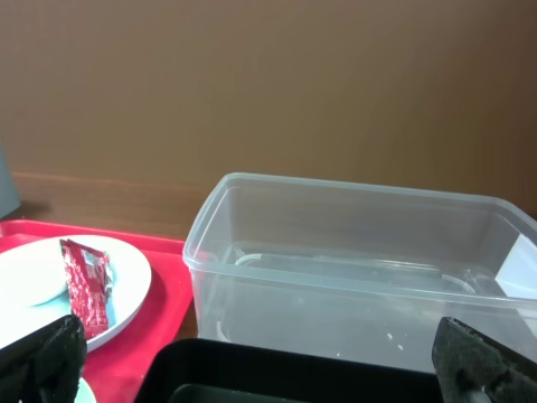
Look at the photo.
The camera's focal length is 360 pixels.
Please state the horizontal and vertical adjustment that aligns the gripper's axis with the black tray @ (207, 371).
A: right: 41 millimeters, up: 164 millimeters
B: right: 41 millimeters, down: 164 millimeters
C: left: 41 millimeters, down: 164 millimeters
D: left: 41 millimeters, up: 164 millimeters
C
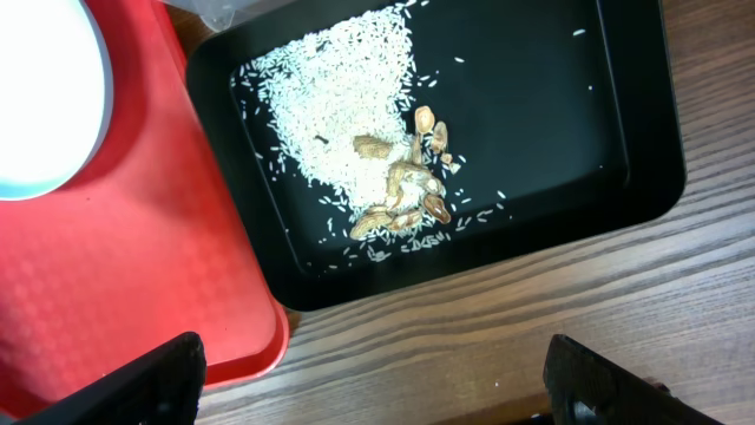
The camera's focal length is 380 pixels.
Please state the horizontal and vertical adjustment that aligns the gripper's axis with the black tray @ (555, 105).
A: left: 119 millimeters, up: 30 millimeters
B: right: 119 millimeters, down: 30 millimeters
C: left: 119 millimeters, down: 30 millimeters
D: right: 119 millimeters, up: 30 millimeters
D
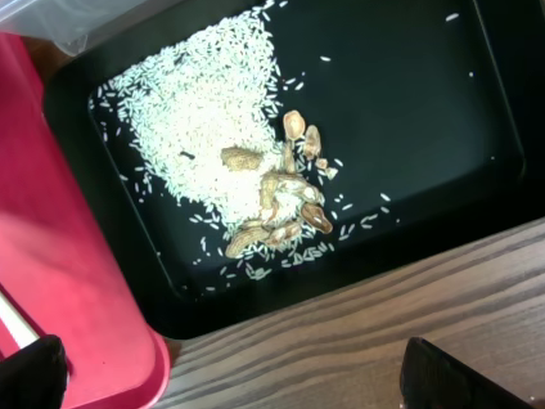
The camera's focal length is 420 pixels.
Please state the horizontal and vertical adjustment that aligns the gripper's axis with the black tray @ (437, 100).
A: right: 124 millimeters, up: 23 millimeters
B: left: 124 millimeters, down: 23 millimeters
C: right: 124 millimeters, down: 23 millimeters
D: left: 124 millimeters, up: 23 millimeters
A
